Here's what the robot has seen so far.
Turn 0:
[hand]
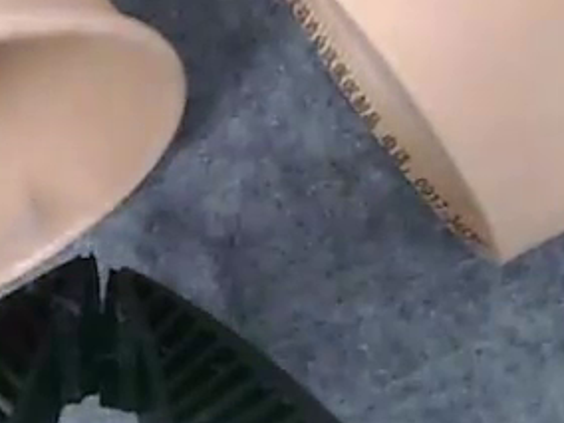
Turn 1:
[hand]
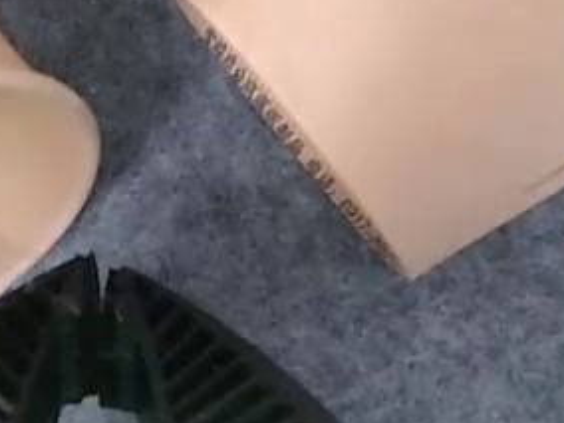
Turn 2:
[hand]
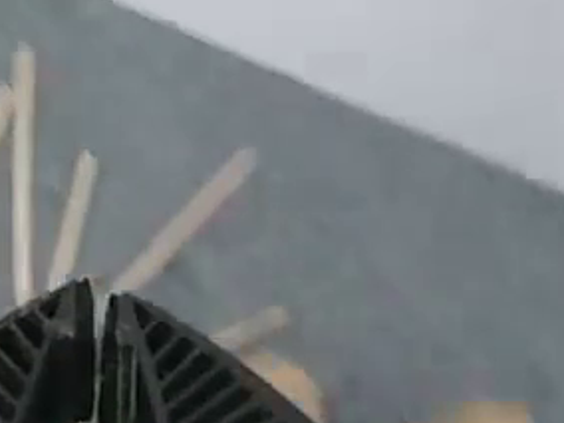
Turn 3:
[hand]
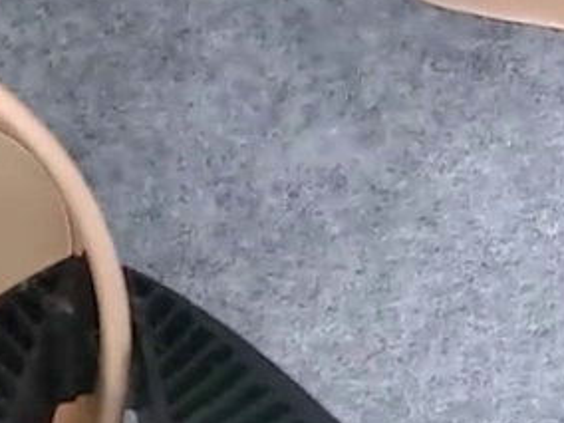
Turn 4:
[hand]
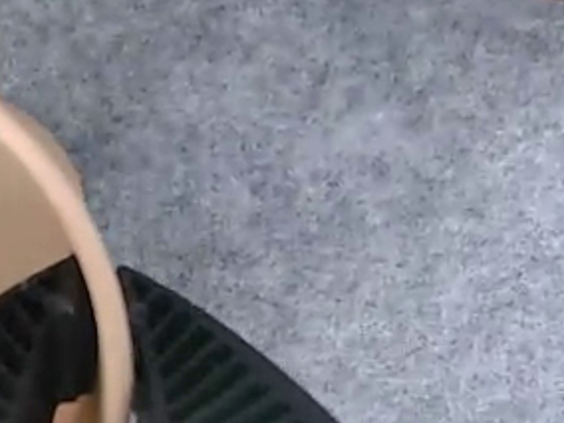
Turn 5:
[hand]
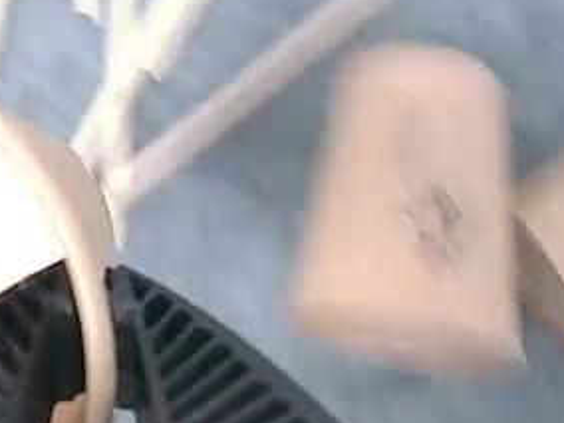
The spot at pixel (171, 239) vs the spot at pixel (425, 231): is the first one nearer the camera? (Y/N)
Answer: N
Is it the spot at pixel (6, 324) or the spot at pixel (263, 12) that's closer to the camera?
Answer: the spot at pixel (6, 324)
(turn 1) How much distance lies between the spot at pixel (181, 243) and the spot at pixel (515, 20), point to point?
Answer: 0.070 m
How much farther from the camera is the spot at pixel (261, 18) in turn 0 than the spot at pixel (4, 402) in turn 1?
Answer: 0.054 m
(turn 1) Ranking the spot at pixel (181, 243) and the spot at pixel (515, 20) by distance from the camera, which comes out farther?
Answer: the spot at pixel (181, 243)
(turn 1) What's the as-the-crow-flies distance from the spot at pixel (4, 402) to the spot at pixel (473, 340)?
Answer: 0.080 m
